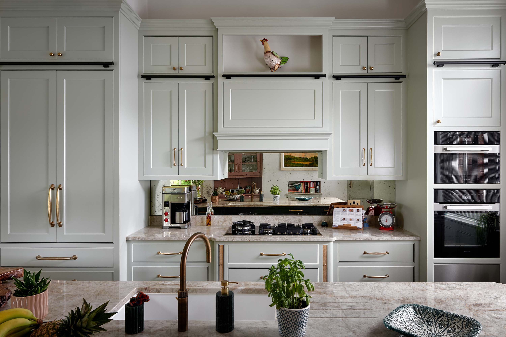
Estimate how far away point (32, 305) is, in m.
1.003
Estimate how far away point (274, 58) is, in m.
2.645
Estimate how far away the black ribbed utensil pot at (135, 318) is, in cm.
99.5
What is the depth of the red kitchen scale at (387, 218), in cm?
275.4
